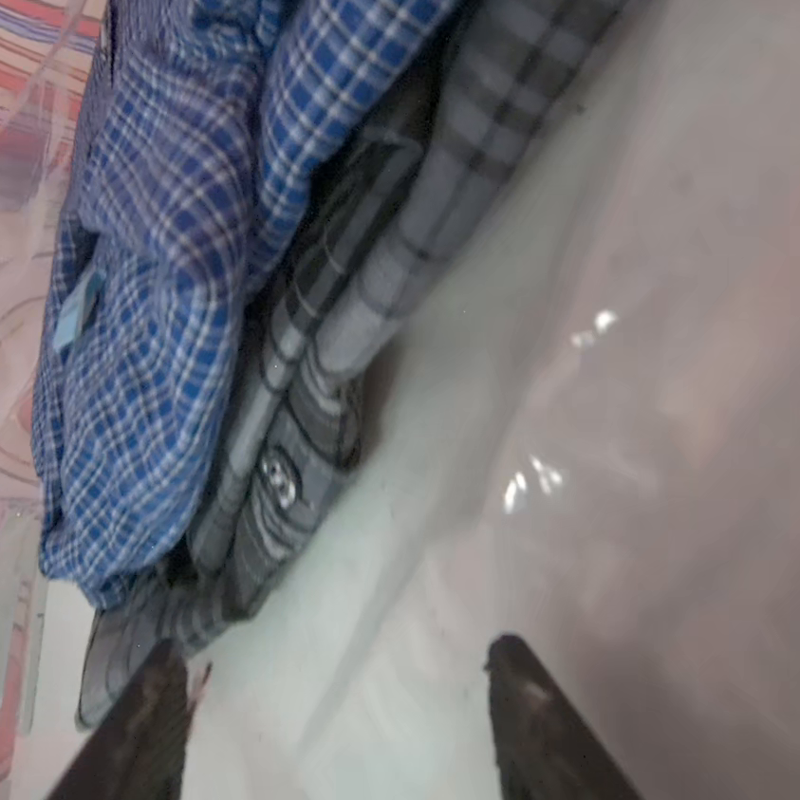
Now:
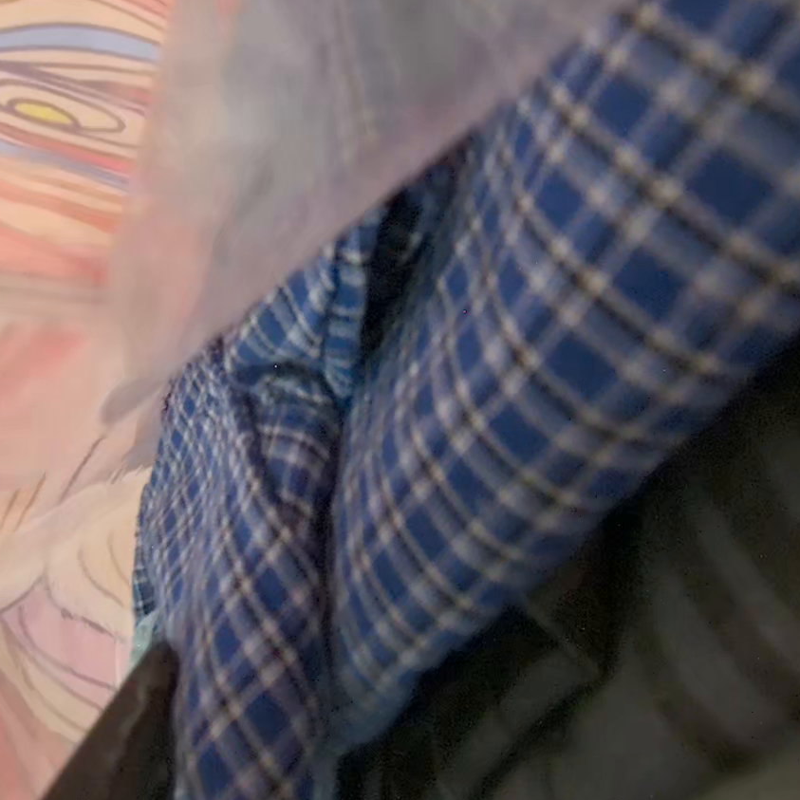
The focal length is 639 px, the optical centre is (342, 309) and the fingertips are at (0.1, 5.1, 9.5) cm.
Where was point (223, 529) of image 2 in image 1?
[179, 126]
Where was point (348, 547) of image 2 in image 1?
[273, 103]
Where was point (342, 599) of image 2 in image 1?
[267, 137]
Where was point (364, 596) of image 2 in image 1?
[283, 118]
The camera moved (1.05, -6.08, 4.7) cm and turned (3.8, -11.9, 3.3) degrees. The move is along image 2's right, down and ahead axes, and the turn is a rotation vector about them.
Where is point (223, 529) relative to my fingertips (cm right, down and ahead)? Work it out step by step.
In image 1: (179, 126)
Lens distortion: small, but non-square pixels can throw off triangulation
Depth by eye ≈ 9.5 cm
Right of the camera ≈ -1.8 cm
Down from the camera ≈ 3.1 cm
From the fingertips = (right, down, depth) − fingertips = (-1.8, 3.1, 9.5) − (0.1, 5.1, 9.5) = (-1.9, -2.0, 0.0) cm
Between the fingers? maybe
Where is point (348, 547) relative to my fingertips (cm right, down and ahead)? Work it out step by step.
In image 1: (273, 103)
Lens distortion: small, but non-square pixels can throw off triangulation
Depth by eye ≈ 8.4 cm
Right of the camera ≈ 0.1 cm
Down from the camera ≈ 2.9 cm
From the fingertips = (right, down, depth) − fingertips = (0.1, 2.9, 8.4) − (0.1, 5.1, 9.5) = (0.0, -2.2, -1.1) cm
Between the fingers? no
